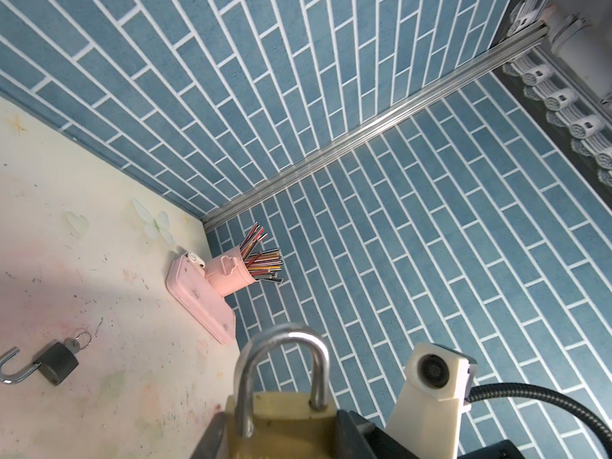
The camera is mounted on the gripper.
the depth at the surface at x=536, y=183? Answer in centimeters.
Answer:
69.7
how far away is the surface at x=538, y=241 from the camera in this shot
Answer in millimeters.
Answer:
662
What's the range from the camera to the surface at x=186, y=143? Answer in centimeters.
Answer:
59.5
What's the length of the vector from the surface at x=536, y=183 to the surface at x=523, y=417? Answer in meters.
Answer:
0.459
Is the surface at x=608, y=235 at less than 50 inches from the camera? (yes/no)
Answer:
Yes
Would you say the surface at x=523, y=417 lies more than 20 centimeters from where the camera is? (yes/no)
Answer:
Yes
